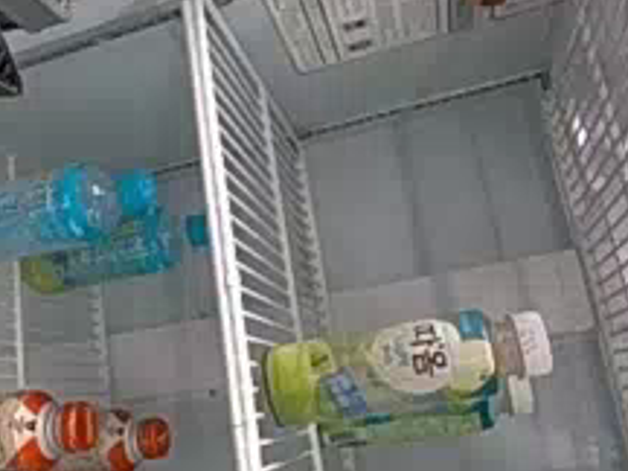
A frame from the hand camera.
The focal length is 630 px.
The refrigerator at (420, 106) and point (251, 152): which of them is farther from the lens?
refrigerator at (420, 106)

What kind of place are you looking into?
It looks like the inside of a chest-style cooler or freezer, split up by white wire dividers.

Tell me the distance from the camera to the point at (359, 4). Report lengths in cm.
53.5

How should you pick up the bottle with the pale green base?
Grip it gently around the middle of its body so the plastic isn't crushed, then lift it straight up clear of the wire divider.

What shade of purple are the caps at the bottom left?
Orange

At what distance from the camera does point (62, 329) appear? Report lengths in cm.
69.4

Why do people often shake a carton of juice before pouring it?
Pulp and other solids settle at the bottom, and shaking mixes them back in evenly.

